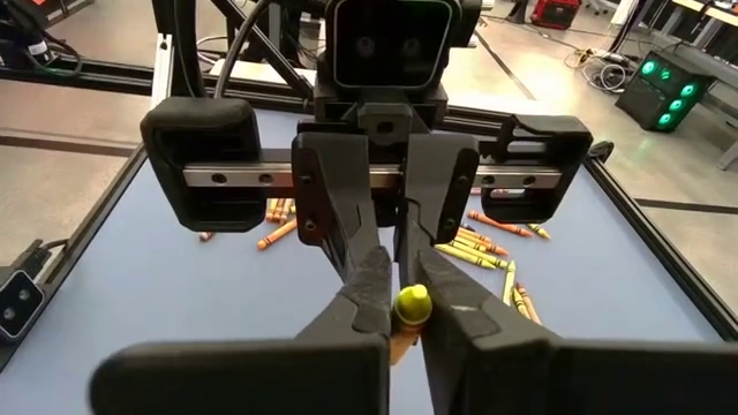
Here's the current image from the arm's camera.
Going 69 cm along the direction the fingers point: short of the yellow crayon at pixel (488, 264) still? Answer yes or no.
No
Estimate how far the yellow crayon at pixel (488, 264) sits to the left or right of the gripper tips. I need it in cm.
13.7 to the right
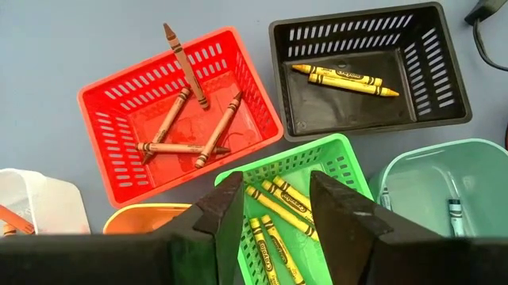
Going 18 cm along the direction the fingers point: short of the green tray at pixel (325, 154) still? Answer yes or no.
No
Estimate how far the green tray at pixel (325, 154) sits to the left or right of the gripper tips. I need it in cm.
5.8 to the right
